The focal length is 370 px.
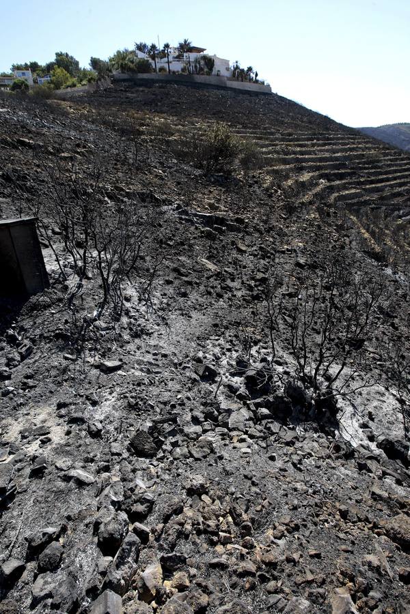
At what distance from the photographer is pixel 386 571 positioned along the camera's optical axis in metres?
2.40

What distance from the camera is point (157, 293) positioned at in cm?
610

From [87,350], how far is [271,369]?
2299mm

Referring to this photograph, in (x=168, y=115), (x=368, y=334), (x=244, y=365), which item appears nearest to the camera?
(x=244, y=365)

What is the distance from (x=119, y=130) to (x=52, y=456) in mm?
16198

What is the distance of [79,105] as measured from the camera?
22125 mm

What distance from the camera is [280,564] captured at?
7.64 feet

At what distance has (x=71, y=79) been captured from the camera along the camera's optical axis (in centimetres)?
3931

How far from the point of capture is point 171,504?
2.66 meters

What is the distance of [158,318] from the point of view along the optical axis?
17.8ft

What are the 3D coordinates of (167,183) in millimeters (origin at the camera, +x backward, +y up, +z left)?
(-10828, 3653, 1097)

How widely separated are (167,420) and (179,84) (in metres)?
46.1

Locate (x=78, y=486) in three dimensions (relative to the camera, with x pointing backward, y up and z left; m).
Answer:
(-2.68, -1.31, 0.92)

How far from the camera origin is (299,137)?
27797 mm

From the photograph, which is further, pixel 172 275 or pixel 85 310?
pixel 172 275

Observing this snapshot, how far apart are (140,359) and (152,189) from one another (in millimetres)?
6594

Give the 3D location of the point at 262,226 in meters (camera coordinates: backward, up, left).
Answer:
(-10.23, 2.25, -1.61)

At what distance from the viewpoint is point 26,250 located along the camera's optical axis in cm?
457

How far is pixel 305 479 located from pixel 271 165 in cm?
1820

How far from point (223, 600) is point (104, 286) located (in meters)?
4.06

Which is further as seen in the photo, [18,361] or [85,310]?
[85,310]

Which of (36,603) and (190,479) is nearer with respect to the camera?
(36,603)

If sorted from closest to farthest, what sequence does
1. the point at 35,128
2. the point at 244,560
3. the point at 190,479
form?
the point at 244,560
the point at 190,479
the point at 35,128
